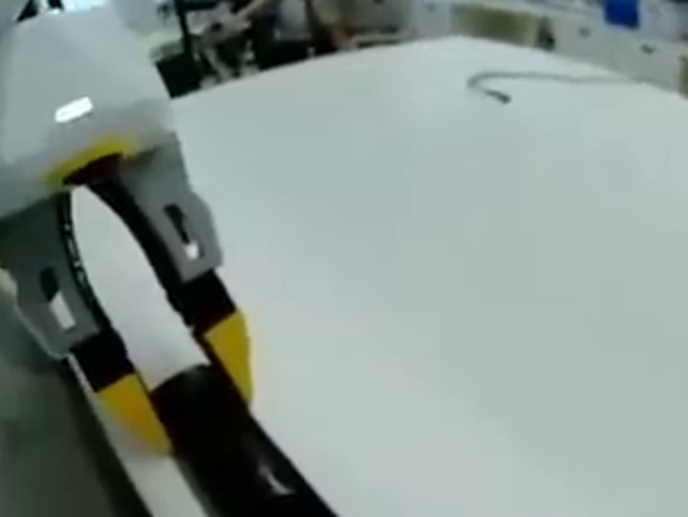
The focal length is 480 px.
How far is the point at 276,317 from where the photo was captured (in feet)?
0.929

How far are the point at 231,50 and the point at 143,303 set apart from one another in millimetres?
2233

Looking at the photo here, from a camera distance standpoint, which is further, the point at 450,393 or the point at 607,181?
the point at 607,181

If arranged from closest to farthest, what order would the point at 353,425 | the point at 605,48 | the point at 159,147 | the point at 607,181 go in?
the point at 159,147 < the point at 353,425 < the point at 607,181 < the point at 605,48

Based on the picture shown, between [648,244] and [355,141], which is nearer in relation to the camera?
[648,244]

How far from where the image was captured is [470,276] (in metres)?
0.304

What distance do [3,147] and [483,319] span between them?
0.816 ft

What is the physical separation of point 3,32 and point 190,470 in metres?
0.191

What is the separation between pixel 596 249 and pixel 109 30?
335 mm

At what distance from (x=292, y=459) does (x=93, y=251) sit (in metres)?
0.279

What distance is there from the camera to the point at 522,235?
343 mm

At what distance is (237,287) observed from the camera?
31.1 cm

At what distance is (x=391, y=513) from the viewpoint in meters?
0.176

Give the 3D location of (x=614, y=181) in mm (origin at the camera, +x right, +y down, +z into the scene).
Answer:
(272, -89, 428)

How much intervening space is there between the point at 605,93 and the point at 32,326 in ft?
2.909

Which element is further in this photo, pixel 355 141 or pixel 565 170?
pixel 355 141

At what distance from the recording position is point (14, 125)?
10.6 cm

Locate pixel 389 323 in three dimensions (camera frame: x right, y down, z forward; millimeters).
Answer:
(26, 37, 272)

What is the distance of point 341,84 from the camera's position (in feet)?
2.480

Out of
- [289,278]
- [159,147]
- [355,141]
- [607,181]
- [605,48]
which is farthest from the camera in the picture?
[605,48]

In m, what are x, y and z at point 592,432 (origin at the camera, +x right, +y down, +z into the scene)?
(0.123, 0.078, 0.200)

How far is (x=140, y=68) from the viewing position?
0.131 metres

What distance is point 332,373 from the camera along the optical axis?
24.3 cm
